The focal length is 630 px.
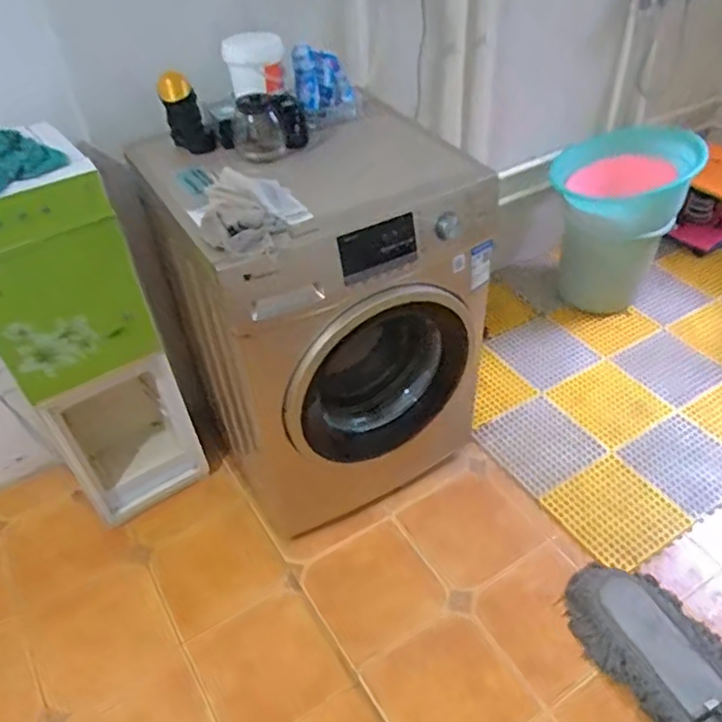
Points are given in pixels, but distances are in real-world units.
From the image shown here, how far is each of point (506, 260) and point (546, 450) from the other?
0.85 meters

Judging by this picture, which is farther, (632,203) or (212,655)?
(632,203)

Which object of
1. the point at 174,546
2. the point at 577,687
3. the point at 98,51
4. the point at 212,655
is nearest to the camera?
the point at 98,51

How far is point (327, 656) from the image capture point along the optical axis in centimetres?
140.5

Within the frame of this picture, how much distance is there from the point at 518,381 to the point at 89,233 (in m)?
1.25

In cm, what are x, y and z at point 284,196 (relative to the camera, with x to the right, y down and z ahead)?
(-13.3, -29.0, 117.1)

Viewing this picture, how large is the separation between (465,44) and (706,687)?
5.628 ft

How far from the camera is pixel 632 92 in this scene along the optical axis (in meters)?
2.30

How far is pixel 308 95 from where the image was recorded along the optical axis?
4.562 ft

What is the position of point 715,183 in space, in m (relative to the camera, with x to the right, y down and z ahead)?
(1.405, -0.695, 2.483)

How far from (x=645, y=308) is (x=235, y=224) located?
5.556ft

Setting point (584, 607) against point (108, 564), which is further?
point (108, 564)

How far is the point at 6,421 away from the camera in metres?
1.65

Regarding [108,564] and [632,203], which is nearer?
[108,564]

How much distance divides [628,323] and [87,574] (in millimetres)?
1814

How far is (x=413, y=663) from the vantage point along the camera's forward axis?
1.37 metres

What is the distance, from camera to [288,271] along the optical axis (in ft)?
3.62

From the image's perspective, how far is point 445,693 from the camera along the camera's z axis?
1319 mm

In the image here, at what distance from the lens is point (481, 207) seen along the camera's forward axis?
125.0 centimetres

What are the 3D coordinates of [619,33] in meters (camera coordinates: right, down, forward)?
(0.864, -1.078, 2.137)

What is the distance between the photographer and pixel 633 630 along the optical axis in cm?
132.7

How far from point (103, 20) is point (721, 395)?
186.3 cm

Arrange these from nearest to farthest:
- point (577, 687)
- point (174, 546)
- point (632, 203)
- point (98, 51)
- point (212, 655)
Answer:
1. point (98, 51)
2. point (577, 687)
3. point (212, 655)
4. point (174, 546)
5. point (632, 203)
